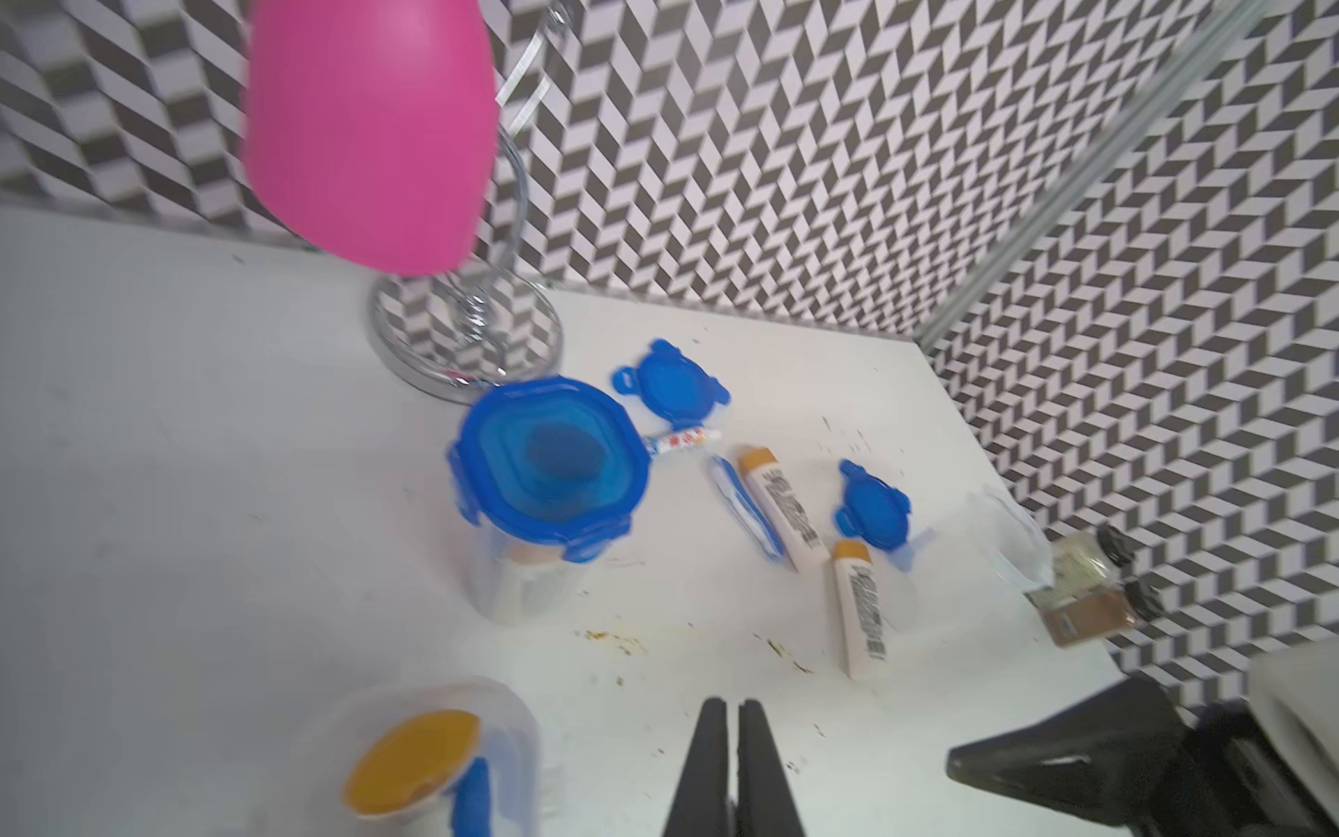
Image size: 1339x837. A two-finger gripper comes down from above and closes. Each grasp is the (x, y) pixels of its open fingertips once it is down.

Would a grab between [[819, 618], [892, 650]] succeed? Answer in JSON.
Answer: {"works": true}

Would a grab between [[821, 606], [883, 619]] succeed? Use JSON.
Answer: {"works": true}

